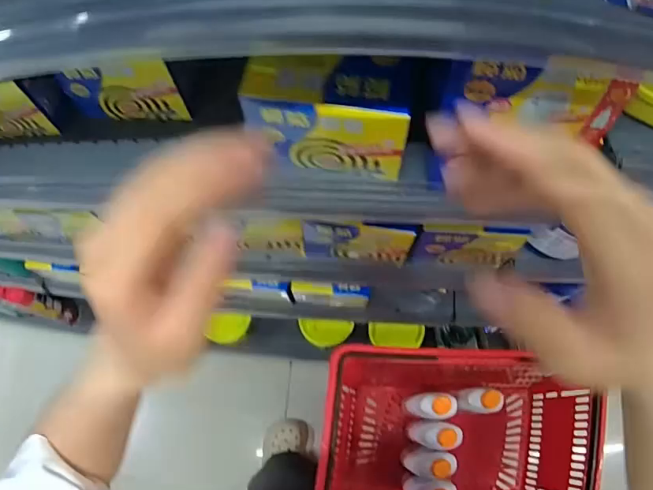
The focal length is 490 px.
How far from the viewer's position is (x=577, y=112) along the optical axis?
0.304 meters

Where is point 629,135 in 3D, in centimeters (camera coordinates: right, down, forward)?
(25.5, -8.5, 33.7)

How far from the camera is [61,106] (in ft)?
1.468

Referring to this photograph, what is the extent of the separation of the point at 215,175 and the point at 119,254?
5.0 centimetres

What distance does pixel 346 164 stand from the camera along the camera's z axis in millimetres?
425

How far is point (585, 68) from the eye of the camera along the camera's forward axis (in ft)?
0.871

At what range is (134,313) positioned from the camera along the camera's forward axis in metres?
0.185

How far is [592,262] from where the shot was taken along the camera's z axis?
5.53 inches

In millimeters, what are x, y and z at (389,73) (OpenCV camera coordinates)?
(53, -135, 369)

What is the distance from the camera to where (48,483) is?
253 mm

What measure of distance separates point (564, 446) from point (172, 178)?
0.822 metres

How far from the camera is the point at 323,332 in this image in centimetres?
117.3

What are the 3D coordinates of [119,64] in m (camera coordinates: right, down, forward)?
(-0.185, -0.166, 0.391)

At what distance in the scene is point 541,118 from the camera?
1.019ft
